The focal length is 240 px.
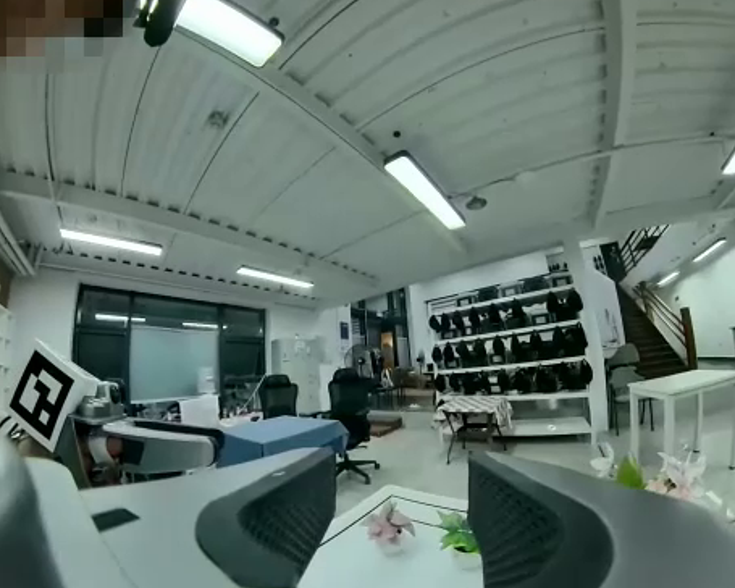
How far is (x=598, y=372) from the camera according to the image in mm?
2081

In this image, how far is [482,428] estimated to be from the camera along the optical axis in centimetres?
234.1

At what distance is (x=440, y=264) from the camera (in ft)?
13.42

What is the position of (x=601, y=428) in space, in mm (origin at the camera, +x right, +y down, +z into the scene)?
(2815, 1556, 1854)

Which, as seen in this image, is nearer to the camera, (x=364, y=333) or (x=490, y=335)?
(x=490, y=335)

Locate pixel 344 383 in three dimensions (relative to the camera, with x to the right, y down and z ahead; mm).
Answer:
(-270, 998, 2620)

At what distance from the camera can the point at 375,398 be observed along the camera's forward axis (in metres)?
5.24

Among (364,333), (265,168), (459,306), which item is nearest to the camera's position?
(265,168)

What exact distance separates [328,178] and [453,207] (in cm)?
121.0

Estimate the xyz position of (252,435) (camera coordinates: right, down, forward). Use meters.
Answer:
(-0.801, 0.919, 1.421)

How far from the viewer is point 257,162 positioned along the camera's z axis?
202.3 centimetres

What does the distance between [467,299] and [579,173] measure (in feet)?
6.91

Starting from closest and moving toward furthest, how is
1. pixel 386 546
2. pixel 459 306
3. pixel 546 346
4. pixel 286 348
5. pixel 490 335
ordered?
1. pixel 386 546
2. pixel 546 346
3. pixel 490 335
4. pixel 459 306
5. pixel 286 348

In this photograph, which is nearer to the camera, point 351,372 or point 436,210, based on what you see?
point 436,210

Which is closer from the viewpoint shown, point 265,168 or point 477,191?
point 265,168

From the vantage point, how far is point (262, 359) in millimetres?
4963

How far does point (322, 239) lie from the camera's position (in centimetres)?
340.8

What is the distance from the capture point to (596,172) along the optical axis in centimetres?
184.9

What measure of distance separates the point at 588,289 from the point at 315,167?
3.49 m

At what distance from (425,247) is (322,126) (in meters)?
2.56

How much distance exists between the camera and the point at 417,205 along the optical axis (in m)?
2.45

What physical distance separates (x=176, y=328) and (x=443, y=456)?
480.6cm

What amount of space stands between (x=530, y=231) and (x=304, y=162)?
10.200 feet
